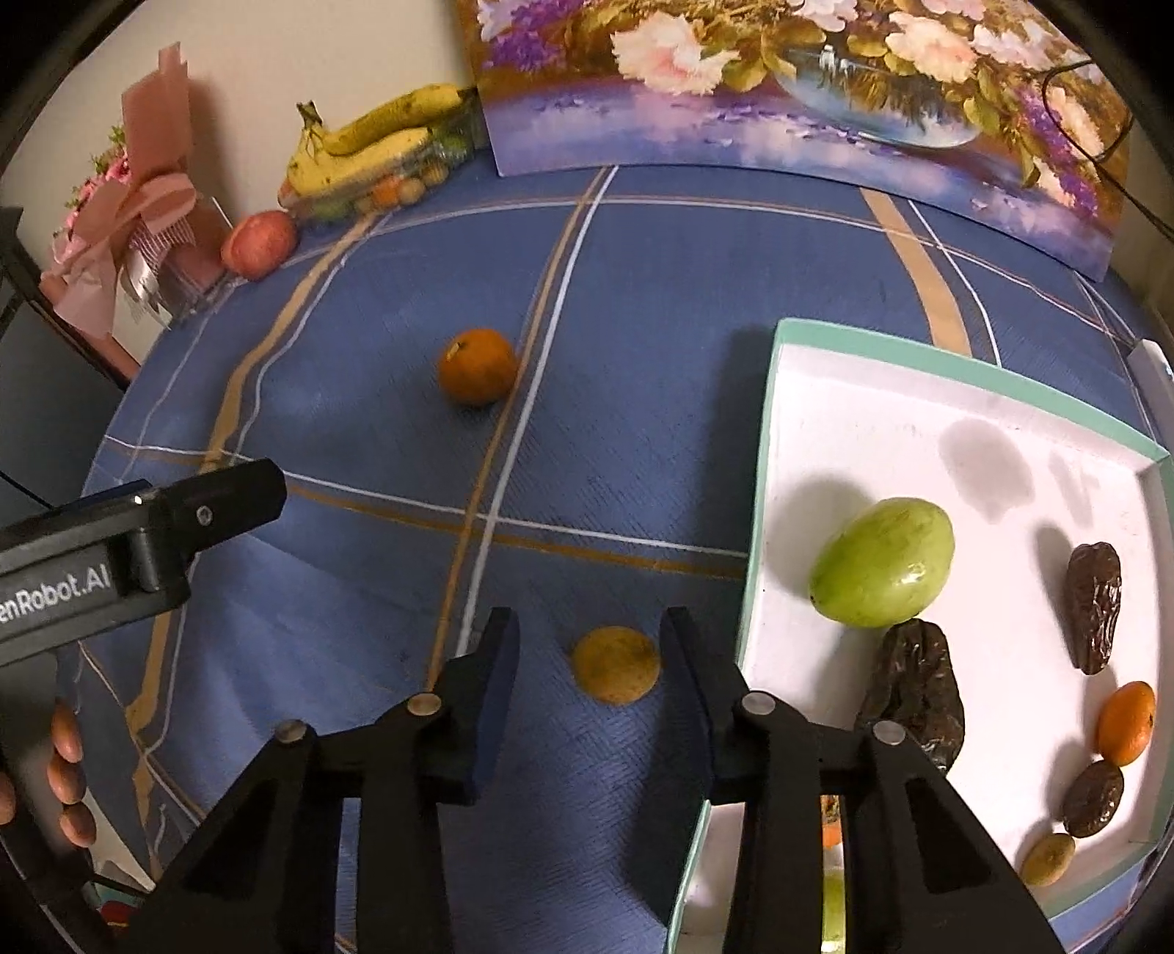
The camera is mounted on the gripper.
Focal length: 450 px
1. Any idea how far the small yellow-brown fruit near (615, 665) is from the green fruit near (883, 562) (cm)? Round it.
8cm.
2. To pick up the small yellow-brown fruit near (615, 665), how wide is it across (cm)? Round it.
3cm.
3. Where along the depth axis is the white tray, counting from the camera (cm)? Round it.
13cm.
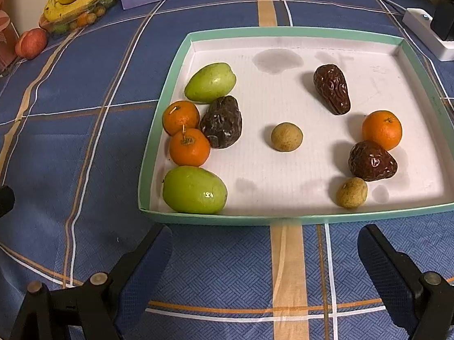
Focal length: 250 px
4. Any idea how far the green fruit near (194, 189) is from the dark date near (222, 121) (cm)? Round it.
6cm.
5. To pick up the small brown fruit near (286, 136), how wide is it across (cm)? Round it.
3cm.
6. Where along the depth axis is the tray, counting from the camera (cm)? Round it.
26cm.
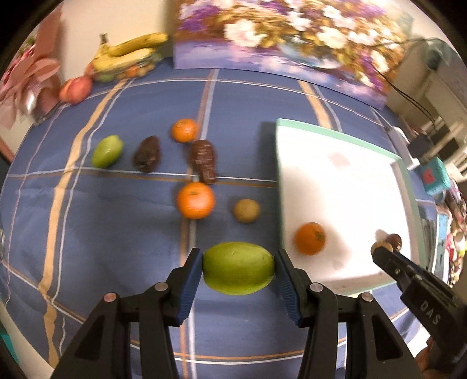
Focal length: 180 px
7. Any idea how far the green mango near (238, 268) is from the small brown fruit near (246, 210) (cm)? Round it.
9cm.
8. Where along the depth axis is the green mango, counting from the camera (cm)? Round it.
10cm.
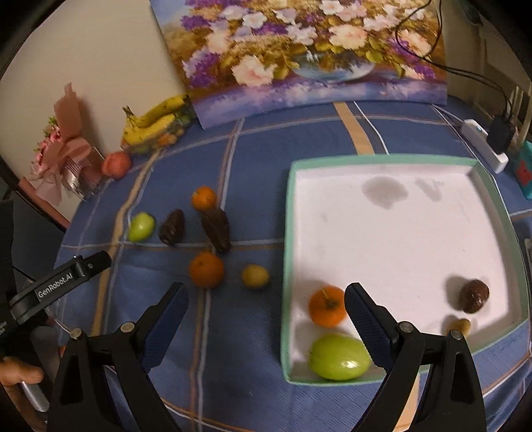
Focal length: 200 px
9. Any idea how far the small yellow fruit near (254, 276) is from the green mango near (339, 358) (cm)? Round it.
11cm.
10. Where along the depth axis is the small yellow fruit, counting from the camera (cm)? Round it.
19cm.
